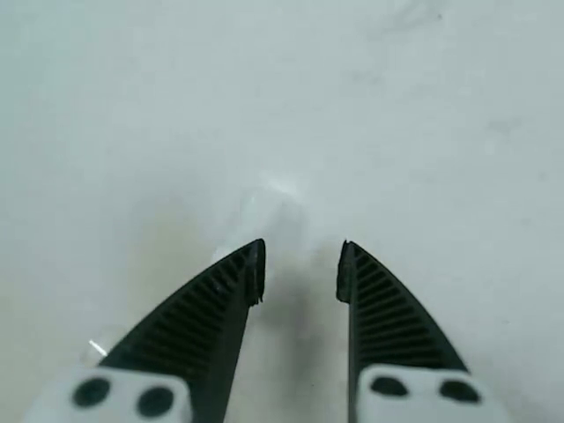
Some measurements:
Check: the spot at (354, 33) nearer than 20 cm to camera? Yep.
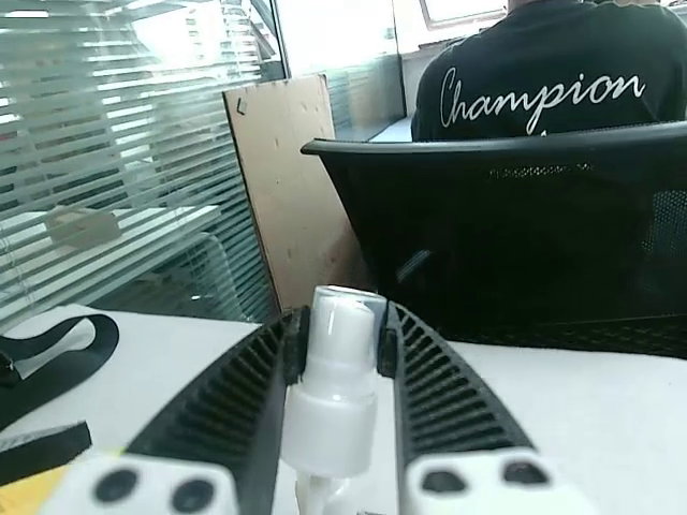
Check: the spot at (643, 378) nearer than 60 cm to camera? Yep.
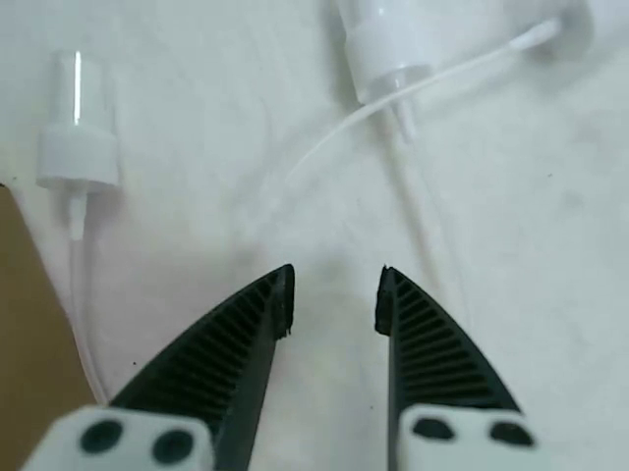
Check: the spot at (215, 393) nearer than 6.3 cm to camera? Nope.
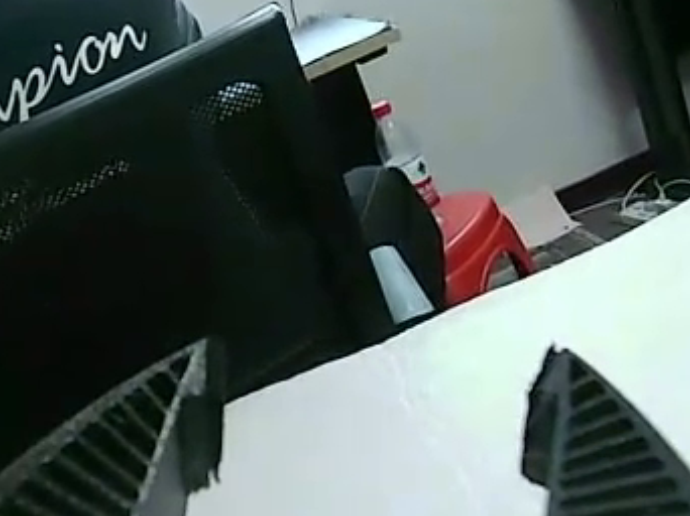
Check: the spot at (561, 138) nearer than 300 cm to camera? Yep.
